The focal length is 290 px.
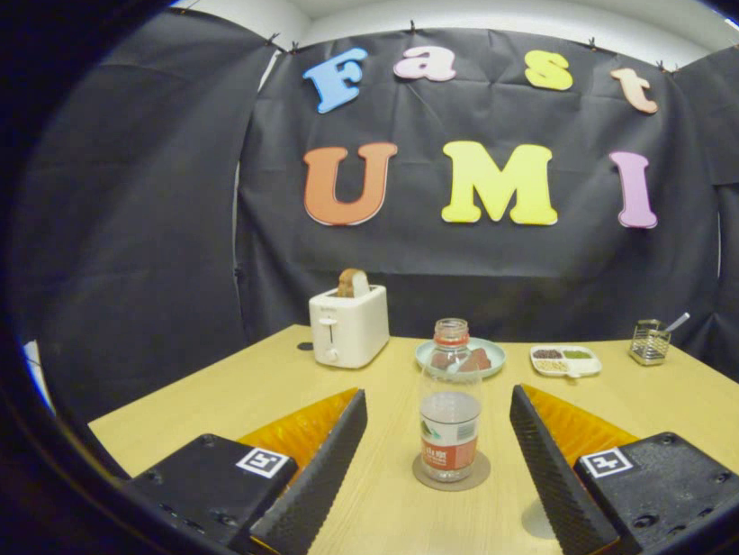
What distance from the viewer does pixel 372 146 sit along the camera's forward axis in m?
0.737

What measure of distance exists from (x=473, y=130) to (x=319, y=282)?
2.078ft

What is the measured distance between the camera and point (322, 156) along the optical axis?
0.790 m

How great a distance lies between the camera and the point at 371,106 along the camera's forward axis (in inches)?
28.28

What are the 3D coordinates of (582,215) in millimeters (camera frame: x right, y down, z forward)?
(518, -184, 578)

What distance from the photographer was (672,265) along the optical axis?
1.607ft

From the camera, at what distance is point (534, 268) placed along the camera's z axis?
643mm

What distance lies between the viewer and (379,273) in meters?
0.784

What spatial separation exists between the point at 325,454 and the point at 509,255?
693 mm

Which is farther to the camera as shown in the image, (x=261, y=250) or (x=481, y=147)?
(x=261, y=250)

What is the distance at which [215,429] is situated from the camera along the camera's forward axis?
12.30 inches

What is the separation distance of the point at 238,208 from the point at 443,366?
2.899 feet

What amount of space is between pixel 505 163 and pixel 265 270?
2.523 feet

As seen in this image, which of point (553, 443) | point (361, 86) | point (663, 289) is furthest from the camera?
point (361, 86)

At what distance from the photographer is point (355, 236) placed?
0.791m

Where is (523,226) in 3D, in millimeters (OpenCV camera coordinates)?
(369, -147, 639)

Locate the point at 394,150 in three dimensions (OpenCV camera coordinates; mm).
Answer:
(50, -388, 719)

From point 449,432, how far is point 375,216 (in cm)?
64.9

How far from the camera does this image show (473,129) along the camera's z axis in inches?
25.17

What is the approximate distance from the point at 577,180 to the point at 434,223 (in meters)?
0.400

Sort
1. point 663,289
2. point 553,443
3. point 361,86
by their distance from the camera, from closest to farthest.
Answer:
point 553,443 < point 663,289 < point 361,86

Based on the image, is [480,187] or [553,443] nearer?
[553,443]

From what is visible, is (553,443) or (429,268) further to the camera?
(429,268)
